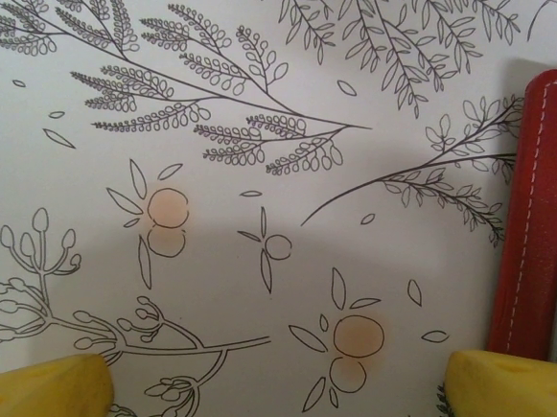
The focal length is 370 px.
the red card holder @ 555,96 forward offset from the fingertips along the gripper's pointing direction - 1 inch
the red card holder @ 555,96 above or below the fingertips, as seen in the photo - above
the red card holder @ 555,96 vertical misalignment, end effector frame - up by 0.062 m
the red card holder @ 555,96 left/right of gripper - right
